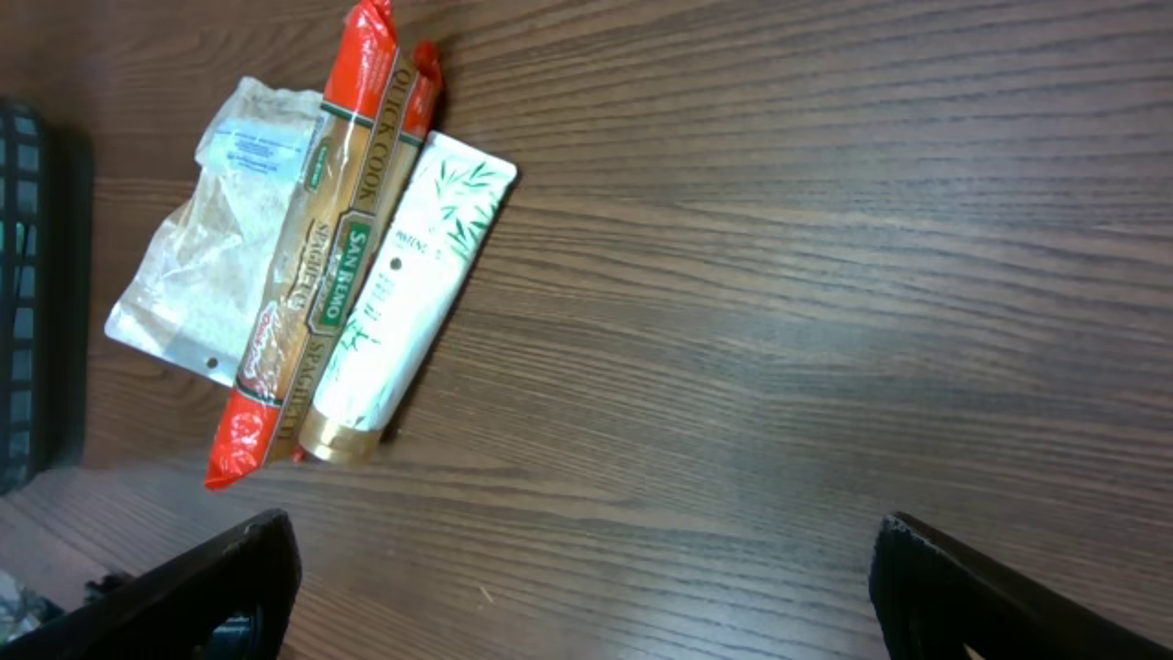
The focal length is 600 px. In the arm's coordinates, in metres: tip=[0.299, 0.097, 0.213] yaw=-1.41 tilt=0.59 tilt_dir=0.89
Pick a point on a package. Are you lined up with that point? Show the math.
Package: at (462, 180)
Spot straight below the gripper: (762, 396)
Offset right in the picture: about -0.173 m
Offset up in the picture: about 0.122 m
Picture right, in the arm's axes = (cos(yaw), sin(yaw)) = (cos(-1.41), sin(-1.41)) = (0.160, -0.987)
Picture up, in the arm's axes = (-sin(yaw), cos(yaw)) = (0.987, 0.160)
Move = offset right * picture right + offset up * picture up = -0.173 * (0.160, -0.987) + 0.122 * (0.987, 0.160) = (0.093, 0.190) m
Target = tip + move = (0.299, 0.097) + (0.093, 0.190) = (0.392, 0.287) m
Length of the move = sqrt(0.093^2 + 0.190^2) = 0.212 m
Lined up (within 0.02 m)? 0.212 >= 0.02, so no
